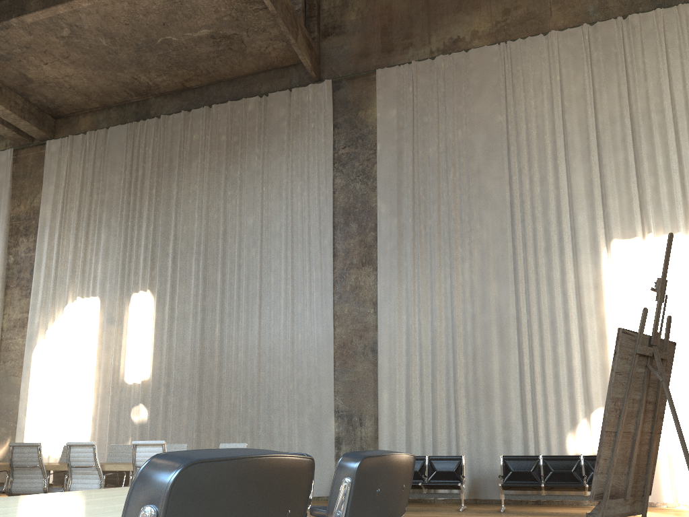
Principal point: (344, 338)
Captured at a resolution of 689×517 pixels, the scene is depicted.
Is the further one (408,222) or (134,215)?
(134,215)

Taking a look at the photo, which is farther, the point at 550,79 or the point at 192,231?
the point at 192,231

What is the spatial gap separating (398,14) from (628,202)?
6321mm

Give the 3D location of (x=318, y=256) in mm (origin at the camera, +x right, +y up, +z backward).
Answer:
(-522, 1658, -11913)

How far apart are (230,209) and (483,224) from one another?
5402mm

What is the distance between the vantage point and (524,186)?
10801 mm

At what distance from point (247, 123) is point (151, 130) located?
8.27ft

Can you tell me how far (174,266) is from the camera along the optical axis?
13.0m

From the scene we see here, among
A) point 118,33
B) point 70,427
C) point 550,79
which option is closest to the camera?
point 550,79

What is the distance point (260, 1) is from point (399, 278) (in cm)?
592

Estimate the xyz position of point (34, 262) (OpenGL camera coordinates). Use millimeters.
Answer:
(-7538, 1839, -14385)

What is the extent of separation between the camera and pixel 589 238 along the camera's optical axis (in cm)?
1032

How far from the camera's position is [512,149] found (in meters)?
11.0

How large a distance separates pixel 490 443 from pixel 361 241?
15.2ft

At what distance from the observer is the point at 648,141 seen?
1029cm

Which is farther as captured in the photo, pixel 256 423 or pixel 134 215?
pixel 134 215

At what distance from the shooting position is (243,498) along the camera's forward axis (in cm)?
110

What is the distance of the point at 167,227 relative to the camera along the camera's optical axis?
13.3m

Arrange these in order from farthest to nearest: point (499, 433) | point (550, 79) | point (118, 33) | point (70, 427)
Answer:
point (70, 427), point (118, 33), point (550, 79), point (499, 433)

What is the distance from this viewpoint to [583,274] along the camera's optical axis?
33.4ft

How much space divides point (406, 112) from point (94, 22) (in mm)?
6497

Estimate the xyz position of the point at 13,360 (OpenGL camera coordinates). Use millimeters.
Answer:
(-7966, -529, -14243)

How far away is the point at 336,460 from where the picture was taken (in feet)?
36.8
